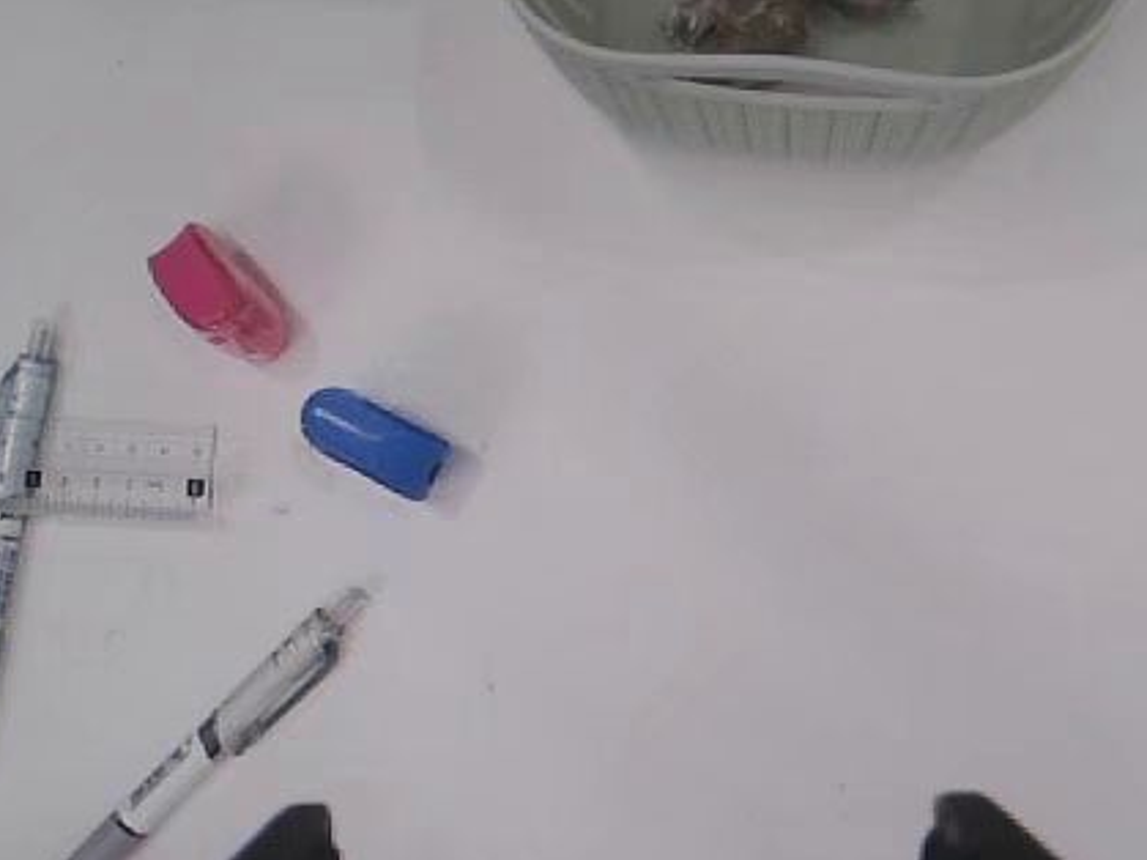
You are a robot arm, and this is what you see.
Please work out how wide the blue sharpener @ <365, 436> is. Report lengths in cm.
Somewhere near 1.8 centimeters.
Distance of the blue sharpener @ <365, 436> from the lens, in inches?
It's 14.4 inches away.
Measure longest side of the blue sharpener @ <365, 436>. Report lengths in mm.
Roughly 41 millimeters.
